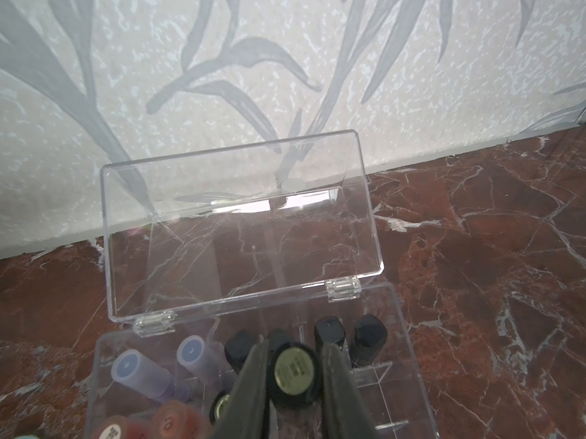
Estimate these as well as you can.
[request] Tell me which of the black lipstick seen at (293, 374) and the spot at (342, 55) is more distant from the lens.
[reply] My answer is the spot at (342, 55).
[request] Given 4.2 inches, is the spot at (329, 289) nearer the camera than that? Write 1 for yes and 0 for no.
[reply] 0
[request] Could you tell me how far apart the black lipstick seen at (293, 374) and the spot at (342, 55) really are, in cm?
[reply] I get 33.6 centimetres.
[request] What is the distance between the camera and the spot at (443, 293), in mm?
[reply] The depth is 250 millimetres.
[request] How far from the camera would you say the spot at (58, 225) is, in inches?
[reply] About 14.0 inches from the camera.
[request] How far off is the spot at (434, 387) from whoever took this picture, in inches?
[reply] Looks like 7.8 inches.
